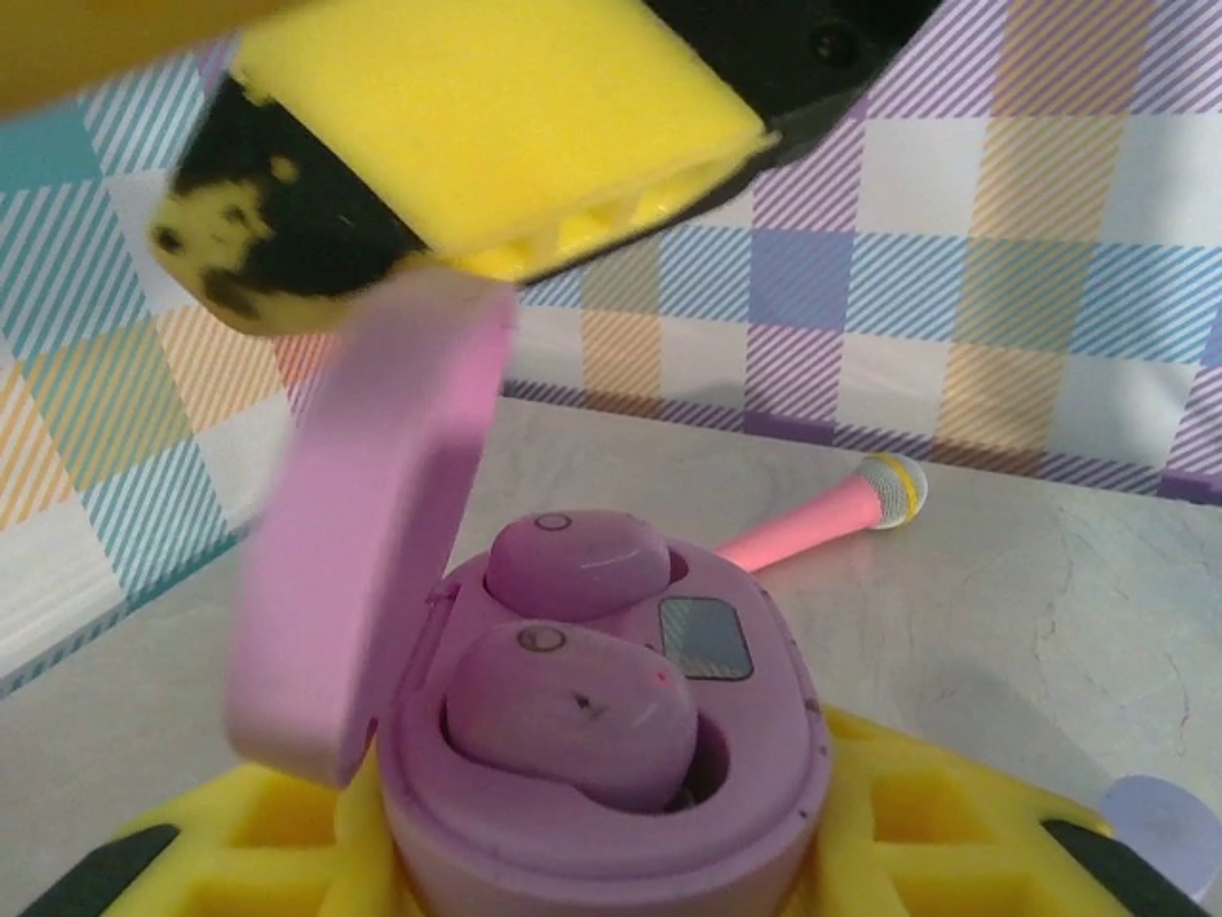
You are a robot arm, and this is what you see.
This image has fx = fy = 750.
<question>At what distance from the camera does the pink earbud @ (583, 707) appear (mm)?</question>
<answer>around 58 millimeters</answer>
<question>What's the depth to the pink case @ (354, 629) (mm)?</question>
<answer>around 46 millimeters</answer>
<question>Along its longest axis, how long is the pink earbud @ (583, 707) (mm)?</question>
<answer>around 21 millimeters</answer>
